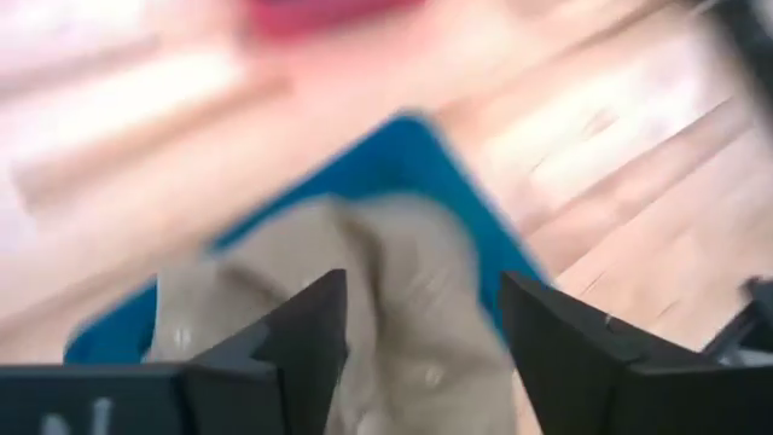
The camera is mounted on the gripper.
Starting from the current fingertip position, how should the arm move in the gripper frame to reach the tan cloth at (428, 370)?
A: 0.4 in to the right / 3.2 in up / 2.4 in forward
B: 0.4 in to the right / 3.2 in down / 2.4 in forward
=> B
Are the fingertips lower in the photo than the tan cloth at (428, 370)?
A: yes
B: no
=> B
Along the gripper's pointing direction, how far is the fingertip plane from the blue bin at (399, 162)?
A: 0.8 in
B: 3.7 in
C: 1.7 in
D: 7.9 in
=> D
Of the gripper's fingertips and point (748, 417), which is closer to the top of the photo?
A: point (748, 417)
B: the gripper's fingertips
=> B
